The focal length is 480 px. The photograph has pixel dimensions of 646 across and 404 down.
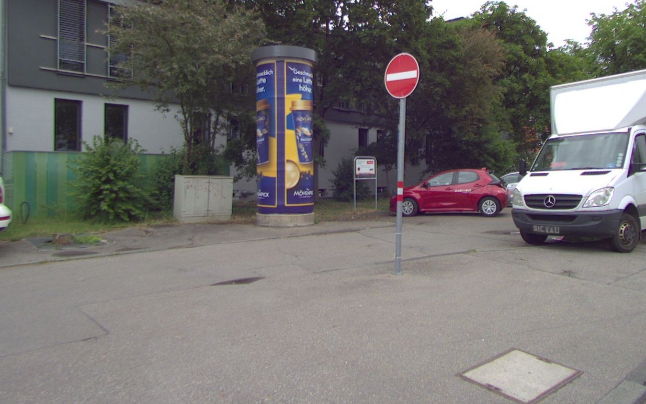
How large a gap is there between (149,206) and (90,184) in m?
2.33

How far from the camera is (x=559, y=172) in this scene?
8.80 metres

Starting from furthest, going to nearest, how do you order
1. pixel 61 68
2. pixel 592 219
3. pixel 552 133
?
pixel 61 68
pixel 552 133
pixel 592 219

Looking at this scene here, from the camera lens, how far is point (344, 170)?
20.1 metres

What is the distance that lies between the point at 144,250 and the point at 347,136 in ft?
54.6

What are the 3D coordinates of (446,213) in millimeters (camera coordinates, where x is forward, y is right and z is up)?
(15283, 4004, -344)

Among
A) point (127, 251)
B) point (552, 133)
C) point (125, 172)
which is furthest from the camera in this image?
point (125, 172)

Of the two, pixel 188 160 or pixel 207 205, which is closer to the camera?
pixel 207 205

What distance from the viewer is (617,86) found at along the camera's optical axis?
30.9 ft

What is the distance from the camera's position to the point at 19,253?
325 inches

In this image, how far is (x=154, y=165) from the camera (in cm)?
1423

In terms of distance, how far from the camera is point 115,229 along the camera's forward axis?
1085 centimetres

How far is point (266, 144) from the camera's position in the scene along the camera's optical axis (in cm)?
1137

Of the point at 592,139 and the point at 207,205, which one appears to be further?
the point at 207,205

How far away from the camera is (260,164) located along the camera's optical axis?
37.9 ft

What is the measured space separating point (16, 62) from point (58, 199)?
4.67m

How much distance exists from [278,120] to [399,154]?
12455mm

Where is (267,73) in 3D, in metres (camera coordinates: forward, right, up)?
(11.18, -1.31, 2.94)

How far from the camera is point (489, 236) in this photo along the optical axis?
10.2 m

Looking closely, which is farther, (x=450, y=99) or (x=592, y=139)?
(x=450, y=99)

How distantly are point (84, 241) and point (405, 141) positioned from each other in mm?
15424

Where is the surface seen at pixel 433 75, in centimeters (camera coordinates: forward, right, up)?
(1753, 419, 457)

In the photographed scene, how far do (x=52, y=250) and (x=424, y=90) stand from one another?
13.7 metres
